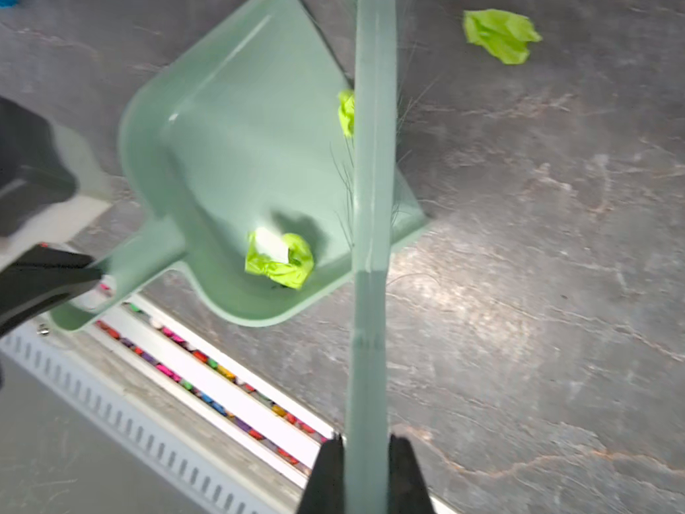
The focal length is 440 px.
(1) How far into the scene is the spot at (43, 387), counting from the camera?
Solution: approximately 40.5 cm
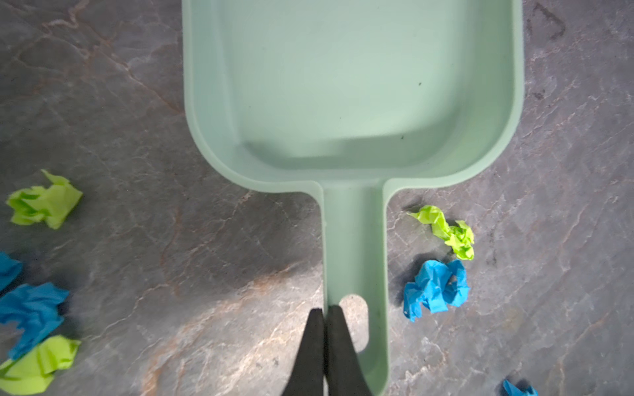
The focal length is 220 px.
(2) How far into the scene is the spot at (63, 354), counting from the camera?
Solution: approximately 10.4 cm
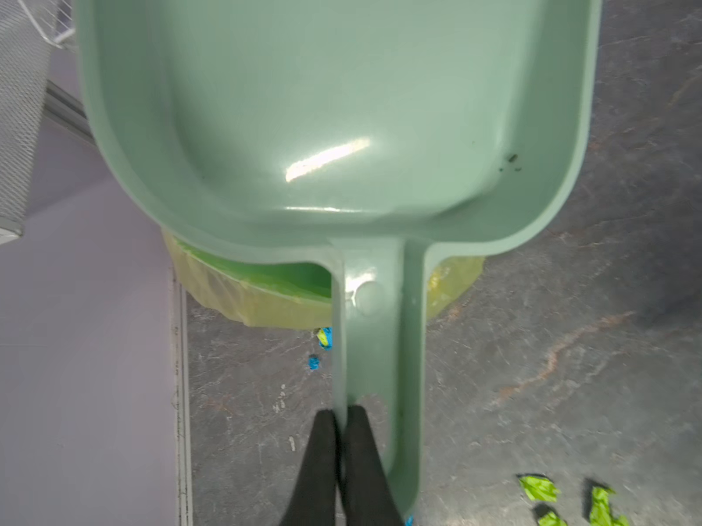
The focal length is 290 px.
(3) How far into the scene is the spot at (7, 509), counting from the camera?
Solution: approximately 28.8 cm
